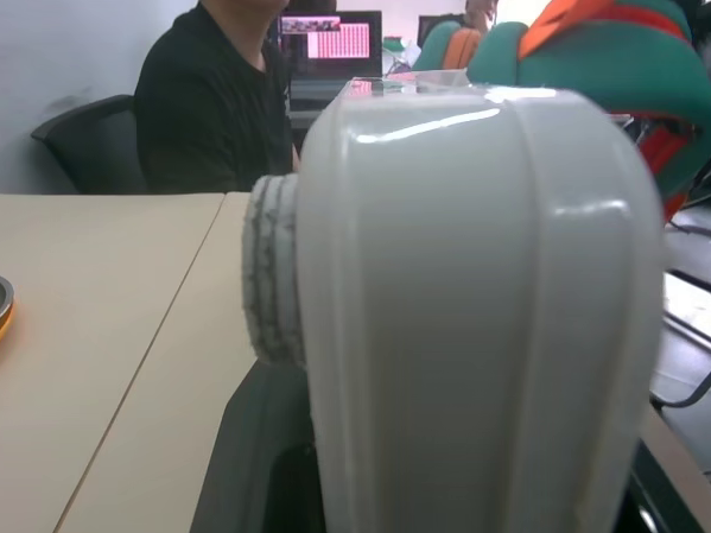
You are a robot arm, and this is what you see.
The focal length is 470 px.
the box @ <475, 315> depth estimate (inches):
2
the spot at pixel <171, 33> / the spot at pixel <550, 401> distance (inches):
38
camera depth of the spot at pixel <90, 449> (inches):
12
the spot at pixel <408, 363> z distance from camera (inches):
2
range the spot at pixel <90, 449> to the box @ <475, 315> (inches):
14
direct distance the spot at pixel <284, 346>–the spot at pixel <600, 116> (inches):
2
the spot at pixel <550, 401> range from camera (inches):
2
